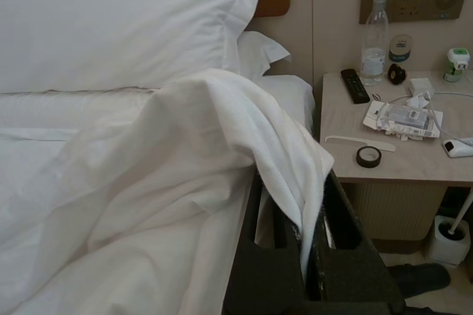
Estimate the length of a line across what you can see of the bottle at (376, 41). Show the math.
Actual span ≈ 7.2 cm
Endpoints: (363, 40), (387, 42)
Span in pixels = √((387 - 363)² + (42 - 40)²) = 24 px
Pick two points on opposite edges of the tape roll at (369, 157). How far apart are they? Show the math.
Actual span ≈ 6.0 cm
Endpoints: (356, 157), (381, 157)
Span in pixels = 381 - 356 = 25 px
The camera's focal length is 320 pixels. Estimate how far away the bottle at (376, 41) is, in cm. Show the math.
Depth = focal length × actual span / span in pixels = 320 × 7.2 / 24 = 96.0 cm
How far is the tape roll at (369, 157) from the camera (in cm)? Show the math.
Depth = focal length × actual span / span in pixels = 320 × 6.0 / 25 = 76.8 cm
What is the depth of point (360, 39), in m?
0.961
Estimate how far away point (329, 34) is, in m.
0.965
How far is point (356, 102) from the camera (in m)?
0.910
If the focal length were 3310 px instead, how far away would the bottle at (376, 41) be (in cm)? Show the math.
Depth = focal length × actual span / span in pixels = 3310 × 7.2 / 24 = 993.0 cm
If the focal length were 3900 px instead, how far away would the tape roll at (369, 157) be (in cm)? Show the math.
Depth = focal length × actual span / span in pixels = 3900 × 6.0 / 25 = 936.0 cm
